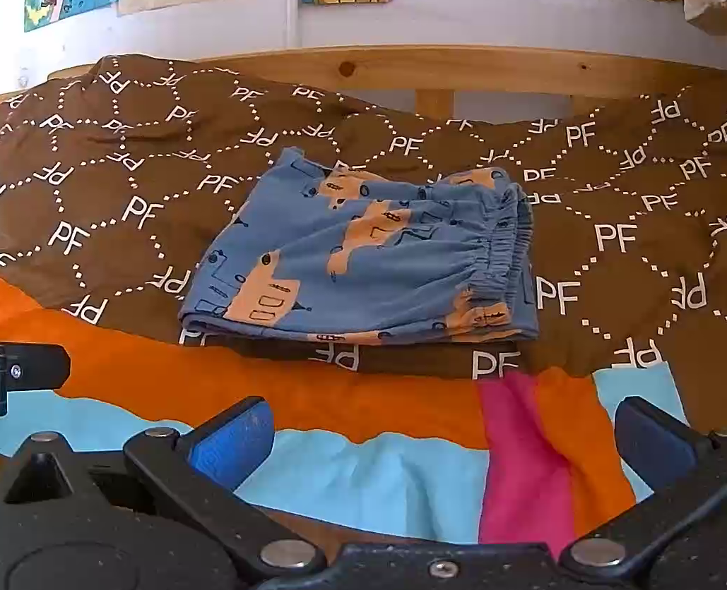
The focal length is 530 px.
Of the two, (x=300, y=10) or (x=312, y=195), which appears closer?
(x=312, y=195)

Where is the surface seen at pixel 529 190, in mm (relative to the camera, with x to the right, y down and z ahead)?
(150, -96, 457)

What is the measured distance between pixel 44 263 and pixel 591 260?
1.400 ft

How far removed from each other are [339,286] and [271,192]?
0.126 meters

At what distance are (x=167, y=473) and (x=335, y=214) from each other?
32.9 cm

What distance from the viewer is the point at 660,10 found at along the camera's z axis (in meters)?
0.546

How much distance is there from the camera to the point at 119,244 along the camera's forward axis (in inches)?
16.06

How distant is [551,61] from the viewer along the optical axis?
0.555 metres

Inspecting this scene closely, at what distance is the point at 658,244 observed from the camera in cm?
34.3

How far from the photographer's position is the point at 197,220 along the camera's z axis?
43.2cm

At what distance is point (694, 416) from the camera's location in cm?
23.6

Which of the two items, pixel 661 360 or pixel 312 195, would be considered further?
pixel 312 195

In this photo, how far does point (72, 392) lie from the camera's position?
0.303 m

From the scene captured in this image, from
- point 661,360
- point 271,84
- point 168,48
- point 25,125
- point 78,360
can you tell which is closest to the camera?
point 661,360

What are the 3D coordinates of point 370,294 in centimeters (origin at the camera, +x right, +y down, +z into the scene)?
(0.4, 0.0, 33.3)

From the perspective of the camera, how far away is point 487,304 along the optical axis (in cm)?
31.1

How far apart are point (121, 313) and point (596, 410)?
33.1 cm

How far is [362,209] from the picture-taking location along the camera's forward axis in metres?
0.392

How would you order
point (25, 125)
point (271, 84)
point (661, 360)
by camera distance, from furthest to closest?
point (271, 84) → point (25, 125) → point (661, 360)

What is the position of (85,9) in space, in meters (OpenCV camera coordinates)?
(-0.491, -0.464, 0.701)

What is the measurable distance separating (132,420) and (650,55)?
711 millimetres

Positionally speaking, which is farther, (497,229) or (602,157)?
(602,157)

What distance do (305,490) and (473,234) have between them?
20.0 centimetres
